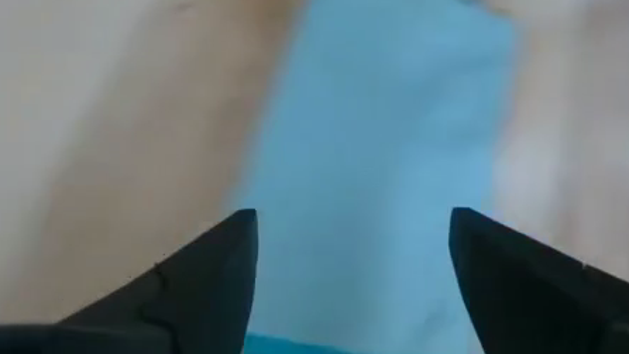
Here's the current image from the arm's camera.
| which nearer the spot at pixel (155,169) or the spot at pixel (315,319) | The spot at pixel (155,169). |
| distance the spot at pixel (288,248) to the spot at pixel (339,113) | 6 cm. |
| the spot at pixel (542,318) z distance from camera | 7 cm. |
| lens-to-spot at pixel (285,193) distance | 18 cm. |
